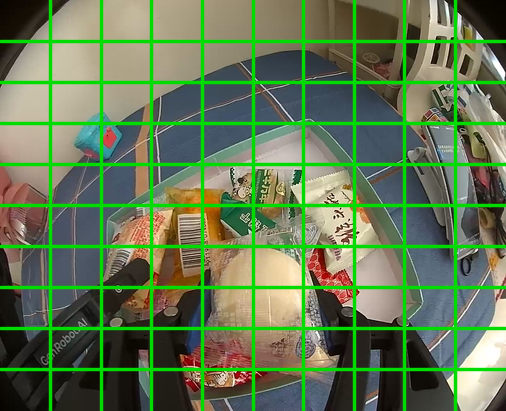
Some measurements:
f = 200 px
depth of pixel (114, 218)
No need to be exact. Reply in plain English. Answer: Approximately 204mm.
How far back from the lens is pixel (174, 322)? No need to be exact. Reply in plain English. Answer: Roughly 69mm from the viewpoint.
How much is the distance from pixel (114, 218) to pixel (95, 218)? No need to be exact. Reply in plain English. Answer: Estimated: 97mm.
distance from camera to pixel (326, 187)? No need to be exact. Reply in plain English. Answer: 175mm from the camera.
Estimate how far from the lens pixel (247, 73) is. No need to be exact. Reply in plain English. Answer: That's 306mm.
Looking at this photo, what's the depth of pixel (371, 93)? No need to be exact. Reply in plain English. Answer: It's about 241mm away.
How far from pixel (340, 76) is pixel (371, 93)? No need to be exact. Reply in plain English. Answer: Straight line: 72mm.
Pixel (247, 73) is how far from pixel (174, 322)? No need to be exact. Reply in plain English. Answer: Roughly 417mm in a straight line.
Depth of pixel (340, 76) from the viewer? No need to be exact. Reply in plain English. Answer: 268mm from the camera.
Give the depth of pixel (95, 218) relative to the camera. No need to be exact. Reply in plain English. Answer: It's about 246mm away.
